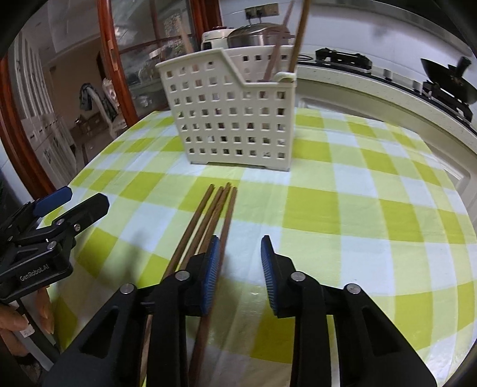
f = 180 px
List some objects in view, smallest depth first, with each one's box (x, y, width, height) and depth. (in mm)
brown wooden chopstick: [161, 184, 53, 96], 155 mm
brown wooden chopstick: [179, 187, 45, 83], 156 mm
white plastic basket: [156, 46, 140, 125], 188 mm
brown wooden chopstick: [263, 0, 32, 82], 192 mm
white chair: [87, 88, 40, 51], 1707 mm

